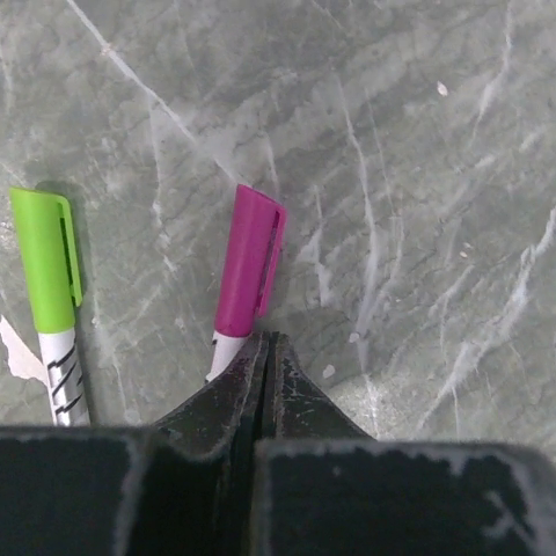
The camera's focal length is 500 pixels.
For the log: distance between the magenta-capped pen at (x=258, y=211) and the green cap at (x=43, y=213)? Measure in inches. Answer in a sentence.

The distance of the magenta-capped pen at (x=258, y=211) from the green cap at (x=43, y=213) is about 2.3 in.

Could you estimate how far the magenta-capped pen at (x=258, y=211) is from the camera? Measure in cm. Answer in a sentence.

From the viewpoint of this photo, the magenta-capped pen at (x=258, y=211) is 13.6 cm away.

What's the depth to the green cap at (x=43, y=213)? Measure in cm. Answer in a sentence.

The green cap at (x=43, y=213) is at a depth of 13.7 cm.

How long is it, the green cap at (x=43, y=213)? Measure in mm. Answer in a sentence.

Along its longest axis, the green cap at (x=43, y=213) measures 40 mm.

